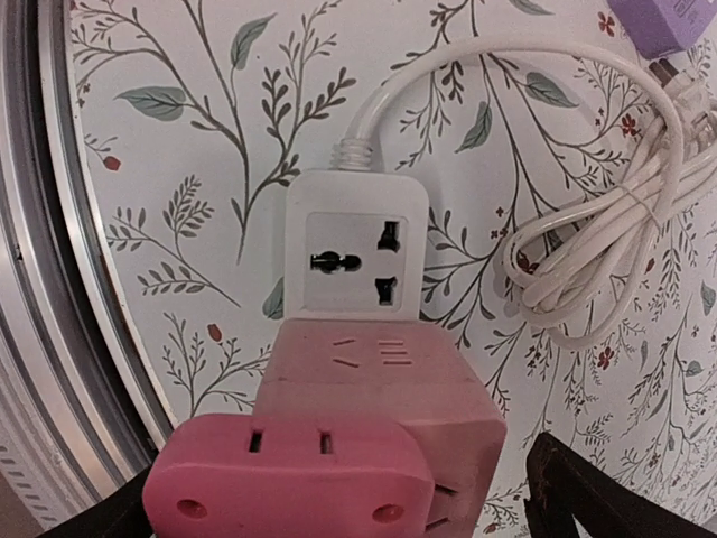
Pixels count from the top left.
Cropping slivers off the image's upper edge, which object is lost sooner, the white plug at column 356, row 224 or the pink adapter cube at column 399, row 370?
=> The white plug.
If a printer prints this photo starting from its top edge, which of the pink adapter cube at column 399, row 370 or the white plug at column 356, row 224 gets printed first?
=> The white plug.
